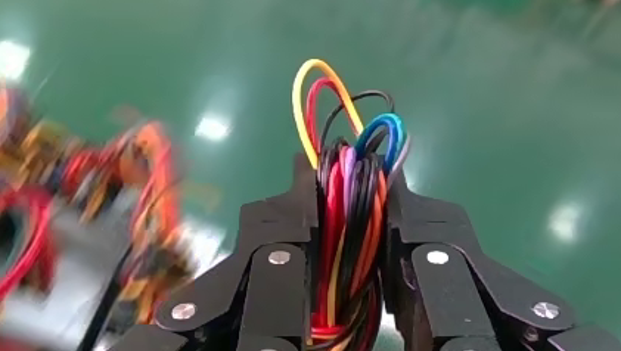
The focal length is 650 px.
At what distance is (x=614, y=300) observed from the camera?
2.29m

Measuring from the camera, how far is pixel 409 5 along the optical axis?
3718 mm

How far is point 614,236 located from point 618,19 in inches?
111.96

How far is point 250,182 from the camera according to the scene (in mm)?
2130

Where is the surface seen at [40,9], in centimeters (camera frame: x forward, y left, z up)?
(245.9, 104.3, 64.1)

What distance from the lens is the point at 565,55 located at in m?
3.92

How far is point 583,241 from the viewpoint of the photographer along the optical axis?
2.50 metres

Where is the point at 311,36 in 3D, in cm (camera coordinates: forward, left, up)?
(302.8, -0.7, 65.7)

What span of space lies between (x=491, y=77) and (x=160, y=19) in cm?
171.3

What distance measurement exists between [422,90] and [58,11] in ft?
5.26

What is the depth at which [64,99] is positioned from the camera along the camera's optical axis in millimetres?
2122

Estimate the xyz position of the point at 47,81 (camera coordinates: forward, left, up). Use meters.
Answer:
(2.163, 0.890, 0.317)

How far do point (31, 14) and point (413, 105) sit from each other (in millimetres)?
1603

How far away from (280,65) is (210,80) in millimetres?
374

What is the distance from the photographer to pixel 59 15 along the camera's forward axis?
8.106 feet

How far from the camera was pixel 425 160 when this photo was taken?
255.9 centimetres

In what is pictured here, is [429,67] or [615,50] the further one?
[615,50]

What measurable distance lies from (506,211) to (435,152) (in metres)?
0.37

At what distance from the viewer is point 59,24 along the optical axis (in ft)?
8.00
